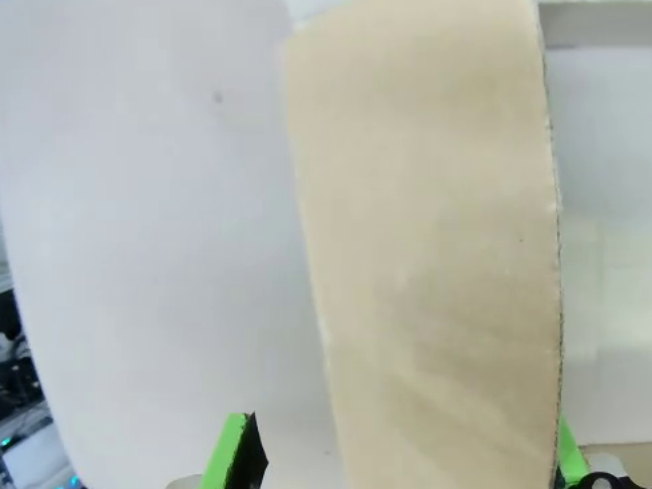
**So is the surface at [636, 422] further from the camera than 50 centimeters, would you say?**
No

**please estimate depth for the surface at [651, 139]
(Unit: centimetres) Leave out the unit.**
24.5

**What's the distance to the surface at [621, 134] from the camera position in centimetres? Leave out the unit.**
24.8

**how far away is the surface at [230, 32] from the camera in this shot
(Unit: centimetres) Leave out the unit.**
28.4

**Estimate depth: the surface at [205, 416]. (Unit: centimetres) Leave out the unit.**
34.0

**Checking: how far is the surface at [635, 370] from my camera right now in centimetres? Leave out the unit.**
26.9

